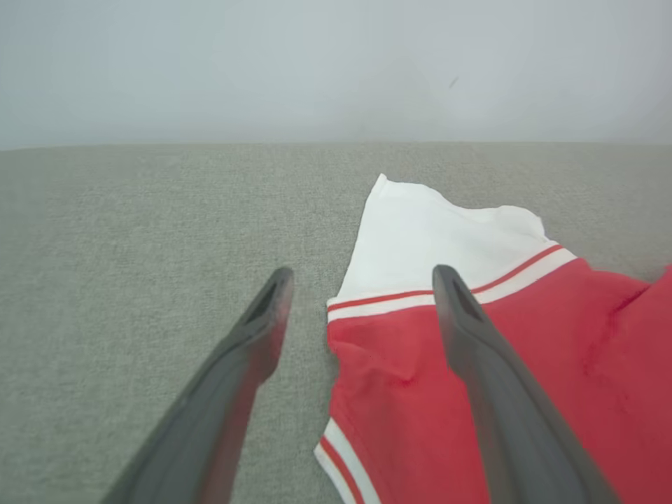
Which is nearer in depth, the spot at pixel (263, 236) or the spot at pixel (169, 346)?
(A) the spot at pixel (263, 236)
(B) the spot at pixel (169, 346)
(B)
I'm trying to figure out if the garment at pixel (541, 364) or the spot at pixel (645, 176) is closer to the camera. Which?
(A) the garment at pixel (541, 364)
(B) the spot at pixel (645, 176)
(A)
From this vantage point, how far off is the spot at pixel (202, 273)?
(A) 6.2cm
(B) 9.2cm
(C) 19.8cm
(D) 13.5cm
(C)
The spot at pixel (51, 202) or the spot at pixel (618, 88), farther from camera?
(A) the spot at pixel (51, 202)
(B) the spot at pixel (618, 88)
(B)
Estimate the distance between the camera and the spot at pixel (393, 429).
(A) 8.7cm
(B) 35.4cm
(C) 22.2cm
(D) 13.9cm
(D)
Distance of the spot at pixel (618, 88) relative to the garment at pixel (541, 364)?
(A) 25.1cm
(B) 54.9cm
(B)
